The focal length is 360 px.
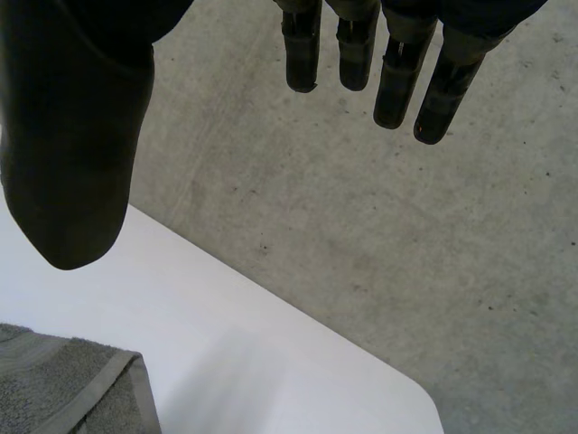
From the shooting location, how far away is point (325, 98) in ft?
2.179

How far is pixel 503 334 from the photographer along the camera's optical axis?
675 mm

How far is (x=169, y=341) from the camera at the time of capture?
48.2 cm

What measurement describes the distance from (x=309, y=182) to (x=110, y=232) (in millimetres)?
459

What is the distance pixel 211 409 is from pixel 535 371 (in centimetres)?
62.4

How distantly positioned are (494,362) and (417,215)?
1.074 feet

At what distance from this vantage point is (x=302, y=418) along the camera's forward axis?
468 mm

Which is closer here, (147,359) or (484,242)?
(147,359)

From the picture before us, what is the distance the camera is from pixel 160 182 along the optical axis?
76.0cm

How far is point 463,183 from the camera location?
64.3 cm

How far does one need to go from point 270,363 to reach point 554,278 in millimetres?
533

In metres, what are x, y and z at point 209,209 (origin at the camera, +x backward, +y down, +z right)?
(-0.748, -0.010, -0.159)

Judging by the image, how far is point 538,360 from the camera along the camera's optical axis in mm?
670

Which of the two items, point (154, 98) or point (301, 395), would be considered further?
point (154, 98)

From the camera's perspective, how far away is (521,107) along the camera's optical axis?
60.3 centimetres

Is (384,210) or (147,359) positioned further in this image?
(384,210)

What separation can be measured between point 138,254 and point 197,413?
0.318m

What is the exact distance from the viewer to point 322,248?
71.6 cm

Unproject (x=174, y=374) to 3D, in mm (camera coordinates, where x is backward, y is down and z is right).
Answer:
(-436, 198, -137)

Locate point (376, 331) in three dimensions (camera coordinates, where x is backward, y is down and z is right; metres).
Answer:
(-0.724, 0.239, 0.184)

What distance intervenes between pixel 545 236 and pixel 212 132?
0.650 metres
